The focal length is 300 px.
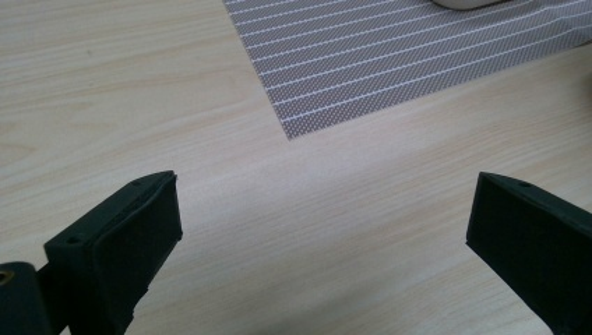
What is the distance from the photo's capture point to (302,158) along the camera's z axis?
0.160 metres

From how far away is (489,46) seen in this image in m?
0.206

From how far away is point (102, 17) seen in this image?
21.1 centimetres

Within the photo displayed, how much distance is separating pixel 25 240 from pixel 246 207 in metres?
0.100

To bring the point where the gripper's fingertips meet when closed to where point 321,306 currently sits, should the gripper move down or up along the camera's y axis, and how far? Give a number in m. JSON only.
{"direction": "down", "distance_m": 0.050}

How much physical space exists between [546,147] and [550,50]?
8.5 centimetres

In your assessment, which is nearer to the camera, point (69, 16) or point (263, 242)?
point (263, 242)

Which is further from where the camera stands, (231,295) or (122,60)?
(122,60)

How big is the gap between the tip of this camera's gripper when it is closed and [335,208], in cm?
3.7

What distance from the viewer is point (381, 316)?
12.5 centimetres

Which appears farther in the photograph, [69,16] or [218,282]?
[69,16]

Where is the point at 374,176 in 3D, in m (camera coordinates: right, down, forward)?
(0.040, 0.005, 0.156)

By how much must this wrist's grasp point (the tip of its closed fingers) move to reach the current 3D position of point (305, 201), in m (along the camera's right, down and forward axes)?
(-0.005, 0.009, 0.035)

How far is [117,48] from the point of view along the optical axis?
196 mm

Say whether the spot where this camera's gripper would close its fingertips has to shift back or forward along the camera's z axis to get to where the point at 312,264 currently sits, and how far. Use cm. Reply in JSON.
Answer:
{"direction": "forward", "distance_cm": 2.0}

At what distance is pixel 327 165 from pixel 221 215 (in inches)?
2.31

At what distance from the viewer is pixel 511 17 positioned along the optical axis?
22.2 cm

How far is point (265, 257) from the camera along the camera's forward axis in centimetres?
13.5

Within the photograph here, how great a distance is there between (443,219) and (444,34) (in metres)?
0.139

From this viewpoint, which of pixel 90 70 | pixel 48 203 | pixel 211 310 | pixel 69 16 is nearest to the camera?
pixel 211 310

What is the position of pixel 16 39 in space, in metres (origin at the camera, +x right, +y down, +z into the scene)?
(-0.184, -0.084, 0.198)

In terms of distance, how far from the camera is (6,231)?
5.42 inches

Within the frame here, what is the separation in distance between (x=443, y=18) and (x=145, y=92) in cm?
21.0

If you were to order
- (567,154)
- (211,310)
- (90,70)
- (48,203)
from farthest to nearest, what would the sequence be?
(90,70) > (567,154) > (48,203) > (211,310)

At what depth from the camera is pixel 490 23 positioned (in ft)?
0.715

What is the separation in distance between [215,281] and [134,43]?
0.539 feet

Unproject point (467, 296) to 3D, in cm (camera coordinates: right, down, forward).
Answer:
(7.3, 5.5, 12.9)
